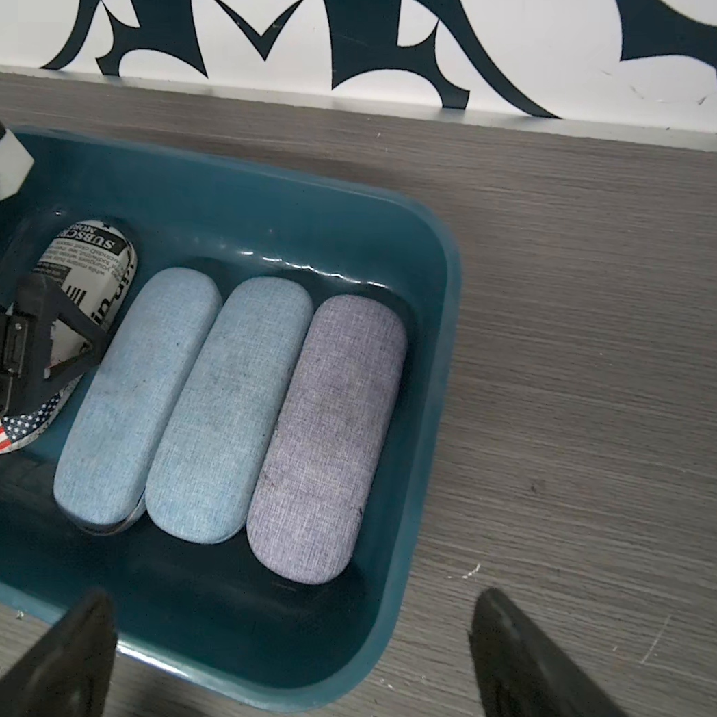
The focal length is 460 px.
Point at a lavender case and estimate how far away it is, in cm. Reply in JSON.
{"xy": [328, 433], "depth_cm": 24.8}
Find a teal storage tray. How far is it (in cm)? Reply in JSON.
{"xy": [432, 388], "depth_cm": 22.4}
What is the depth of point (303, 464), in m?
0.244
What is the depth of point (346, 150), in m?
0.385
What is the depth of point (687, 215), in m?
0.326
